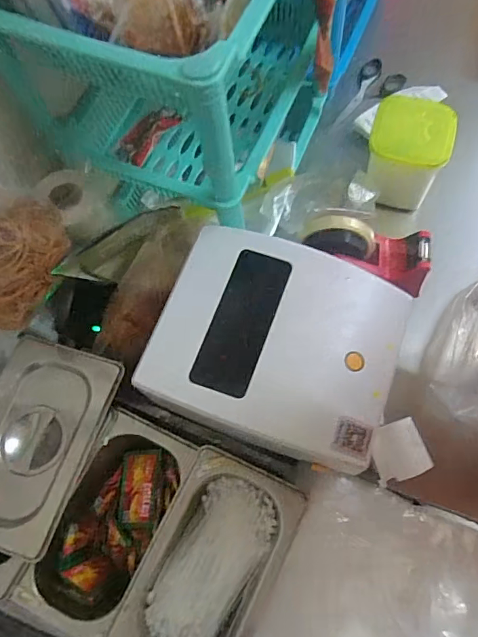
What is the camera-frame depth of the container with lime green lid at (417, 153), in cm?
58.7
